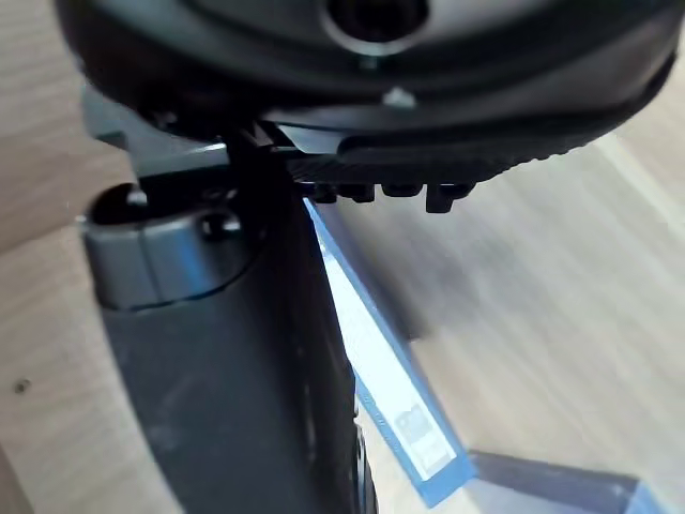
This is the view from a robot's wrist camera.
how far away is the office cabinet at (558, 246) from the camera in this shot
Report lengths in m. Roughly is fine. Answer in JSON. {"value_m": 0.17}
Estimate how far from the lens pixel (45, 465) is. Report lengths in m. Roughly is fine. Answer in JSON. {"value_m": 0.29}
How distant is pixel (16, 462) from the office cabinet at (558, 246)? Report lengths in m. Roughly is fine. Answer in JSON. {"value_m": 0.47}
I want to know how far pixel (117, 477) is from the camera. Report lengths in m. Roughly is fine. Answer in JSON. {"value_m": 0.30}
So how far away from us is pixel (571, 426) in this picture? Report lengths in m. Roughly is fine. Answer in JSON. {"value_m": 0.22}
